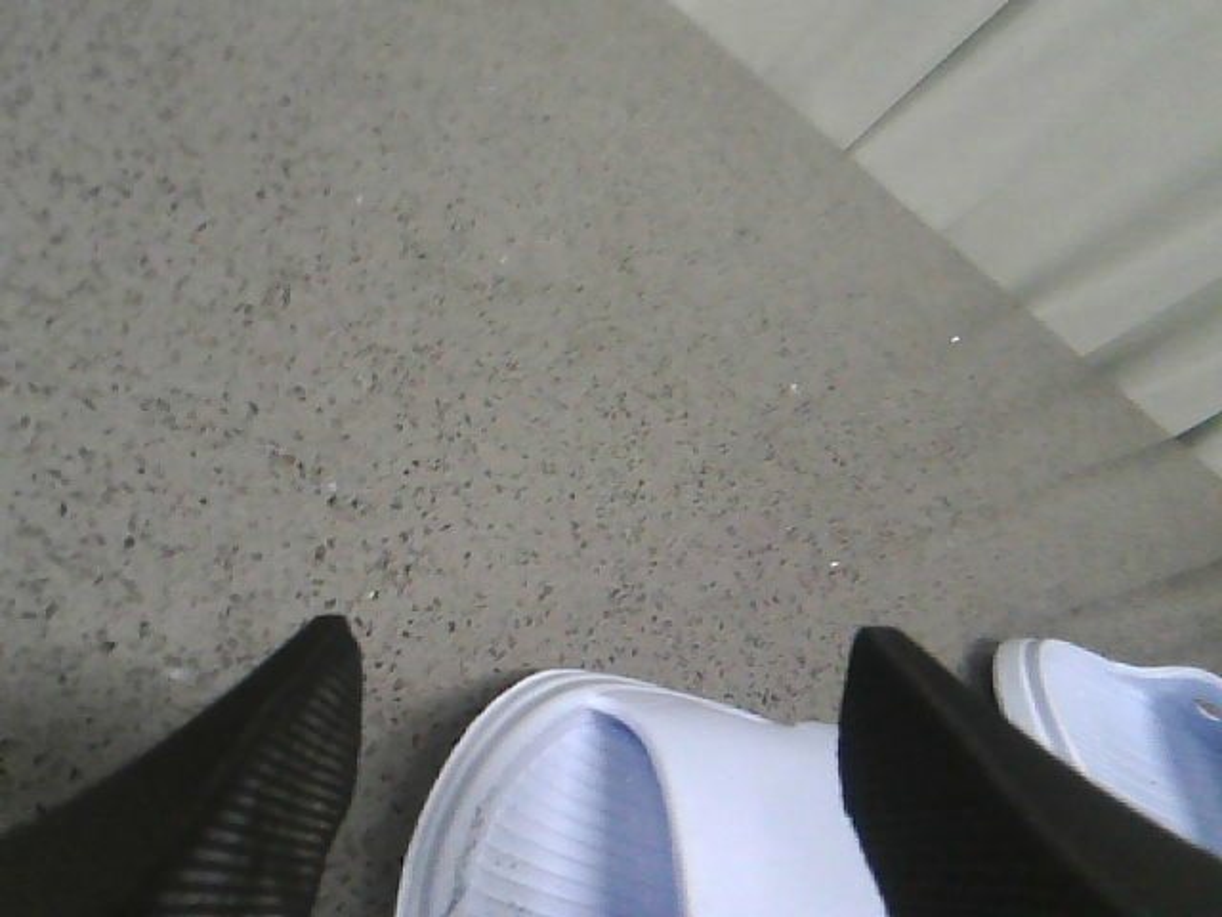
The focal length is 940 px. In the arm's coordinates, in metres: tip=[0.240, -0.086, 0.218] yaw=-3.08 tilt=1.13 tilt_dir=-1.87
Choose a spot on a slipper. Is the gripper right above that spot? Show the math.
Slipper: at (596, 793)
Where the gripper would land: (261, 844)
Gap right in the image ≈ 0.067 m
Gap up in the image ≈ 0.018 m
Image right, in the arm's axes = (cos(yaw), sin(yaw)) = (cos(-3.08), sin(-3.08)) = (-0.998, -0.062)
Image up, in the arm's axes = (-sin(yaw), cos(yaw)) = (0.062, -0.998)
Move = gap right * image right + gap up * image up = 0.067 * (-0.998, -0.062) + 0.018 * (0.062, -0.998) = (-0.066, -0.022) m
Goal = tip + move = (0.240, -0.086) + (-0.066, -0.022) = (0.174, -0.108) m
Length of the move = sqrt((-0.066)^2 + (-0.022)^2) = 0.070 m
Lined up (within 0.02 m)? 0.070 >= 0.02, so no
